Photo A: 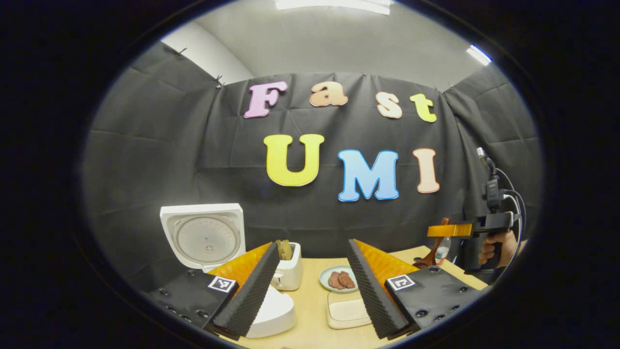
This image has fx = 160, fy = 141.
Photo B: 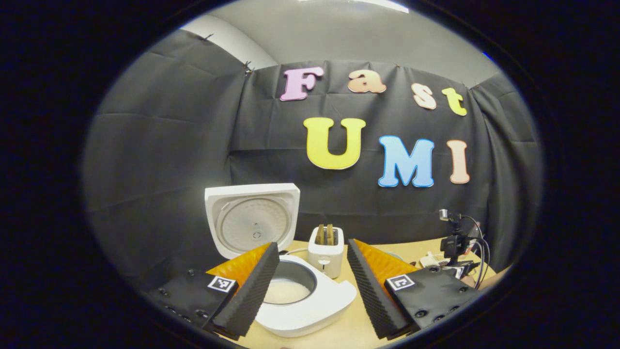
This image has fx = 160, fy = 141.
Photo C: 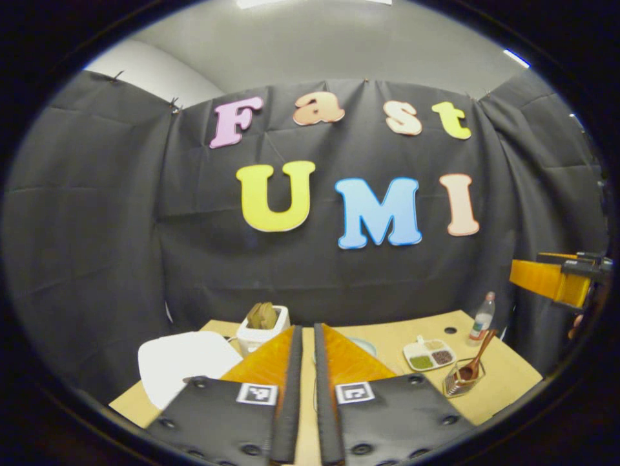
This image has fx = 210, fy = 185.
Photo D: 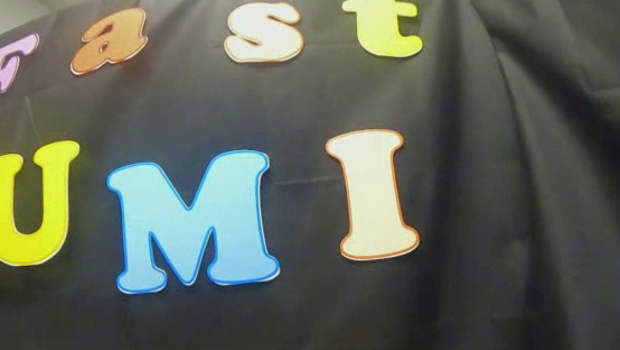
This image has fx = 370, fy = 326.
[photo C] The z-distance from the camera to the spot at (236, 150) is 922 mm.
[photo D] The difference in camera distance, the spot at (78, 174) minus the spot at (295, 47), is -170 mm.
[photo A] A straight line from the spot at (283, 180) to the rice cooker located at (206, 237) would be 587 mm long.
